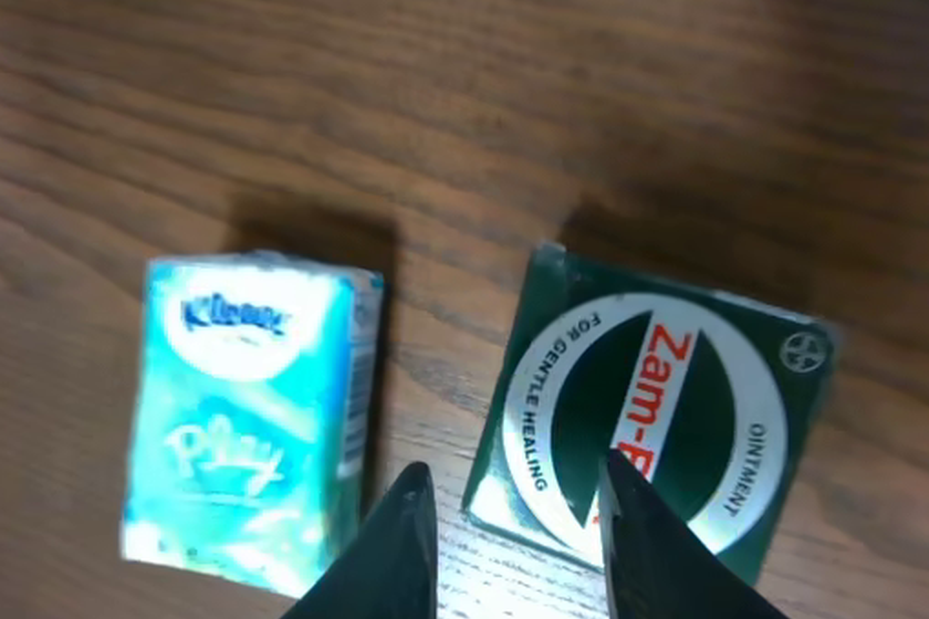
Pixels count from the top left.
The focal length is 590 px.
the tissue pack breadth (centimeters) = 5.4
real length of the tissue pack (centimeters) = 7.6
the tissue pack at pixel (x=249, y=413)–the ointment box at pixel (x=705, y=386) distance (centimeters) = 10.0
